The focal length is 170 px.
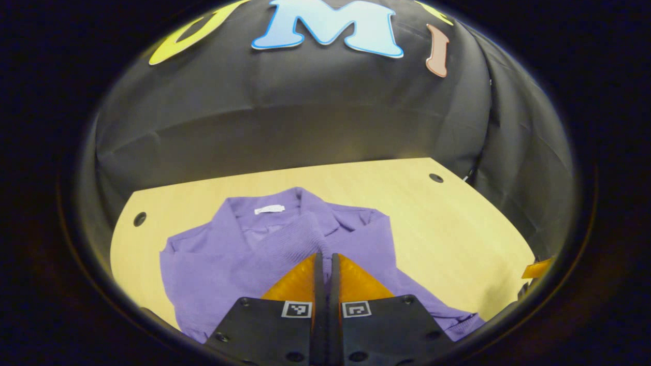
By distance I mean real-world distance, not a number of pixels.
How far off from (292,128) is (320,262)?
35.7 cm

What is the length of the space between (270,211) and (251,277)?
146mm

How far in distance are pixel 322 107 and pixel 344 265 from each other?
14.56 inches

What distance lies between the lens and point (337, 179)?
0.41 m

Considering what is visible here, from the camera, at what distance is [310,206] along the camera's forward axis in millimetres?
285

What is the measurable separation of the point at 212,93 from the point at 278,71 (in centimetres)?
16.9

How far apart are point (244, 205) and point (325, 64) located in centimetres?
38.7

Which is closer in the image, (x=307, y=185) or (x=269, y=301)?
(x=269, y=301)

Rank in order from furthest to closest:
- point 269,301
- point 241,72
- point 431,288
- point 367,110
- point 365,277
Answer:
point 367,110
point 241,72
point 431,288
point 365,277
point 269,301

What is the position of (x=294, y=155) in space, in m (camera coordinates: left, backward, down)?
(0.083, -0.429, -0.085)

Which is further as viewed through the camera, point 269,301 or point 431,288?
point 431,288

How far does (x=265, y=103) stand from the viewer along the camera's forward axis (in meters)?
0.33

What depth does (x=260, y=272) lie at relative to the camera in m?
0.16

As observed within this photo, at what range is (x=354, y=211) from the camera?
0.29 m

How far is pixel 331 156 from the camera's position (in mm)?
454

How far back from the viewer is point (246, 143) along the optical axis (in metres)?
0.38

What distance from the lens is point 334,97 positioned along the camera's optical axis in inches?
13.59

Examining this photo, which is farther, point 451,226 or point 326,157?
point 326,157

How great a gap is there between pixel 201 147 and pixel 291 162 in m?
0.26

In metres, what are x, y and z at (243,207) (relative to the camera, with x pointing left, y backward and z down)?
(0.150, -0.274, 0.051)

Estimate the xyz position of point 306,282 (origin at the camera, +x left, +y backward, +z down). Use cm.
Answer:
(1.2, -8.7, 7.2)

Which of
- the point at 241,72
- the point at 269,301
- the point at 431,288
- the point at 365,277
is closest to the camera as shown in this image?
the point at 269,301

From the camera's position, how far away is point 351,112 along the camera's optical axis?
37.8cm
